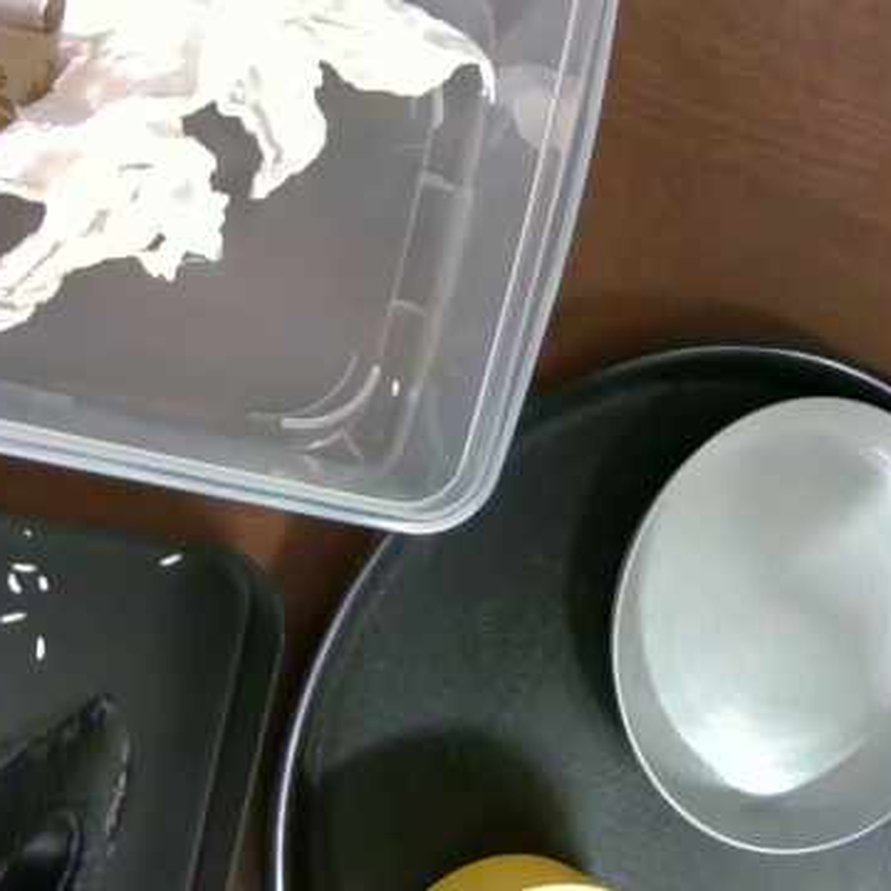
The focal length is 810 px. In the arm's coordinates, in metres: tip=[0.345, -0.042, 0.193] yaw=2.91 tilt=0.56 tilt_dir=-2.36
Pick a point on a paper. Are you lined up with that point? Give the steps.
Paper: at (95, 157)
Where the gripper would land: (342, 544)
Offset right in the picture ≈ -0.075 m
Offset up in the picture ≈ 0.117 m
Picture right, in the arm's axes = (cos(yaw), sin(yaw)) = (cos(2.91), sin(2.91)) = (-0.973, 0.230)
Picture up, in the arm's axes = (-sin(yaw), cos(yaw)) = (-0.230, -0.973)
Move = offset right × picture right + offset up × picture up = -0.075 × (-0.973, 0.230) + 0.117 × (-0.230, -0.973) = (0.046, -0.131) m
Target = tip + move = (0.345, -0.042) + (0.046, -0.131) = (0.391, -0.173) m
Length of the move = √(0.046² + (-0.131)²) = 0.139 m
Lined up (within 0.02 m)? 0.139 ≥ 0.02, so no
